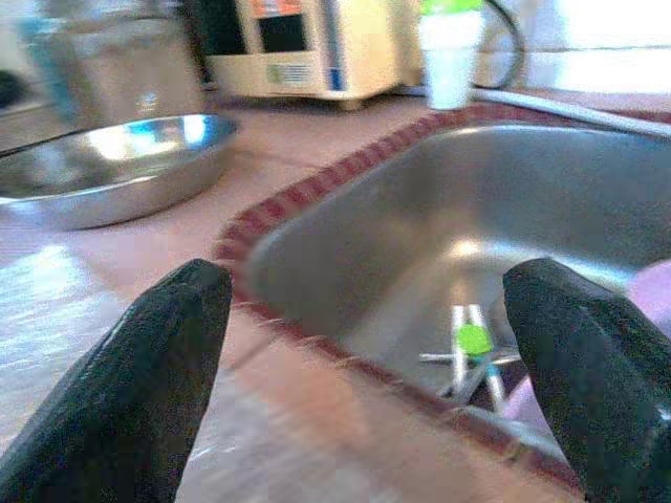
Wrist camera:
Camera distance of the sink at pixel <418, 230>? Measure in inches.
~15.6 in
Could you check if the spot at <514, 479> is closer to the camera than 1.9 in?
no
For the log: distance between the sink at pixel <418, 230> and the spot at <208, 122>? Measure in inches.
~8.2 in
I want the depth gap: how far behind the spot at <369, 476> is the spot at <281, 231>? Measure in inches.
~6.2 in
The spot at <165, 59> — depth? Measure in inches.
~16.8 in
How far does the spot at <208, 122> lie from the point of view of this shot? Measure in inches.
~13.6 in
Would you say the spot at <499, 428> lies more than 3 in from where the camera is?
yes
Distance from the spot at <281, 231> to the spot at <369, 476>? Measure in inches.
~7.0 in
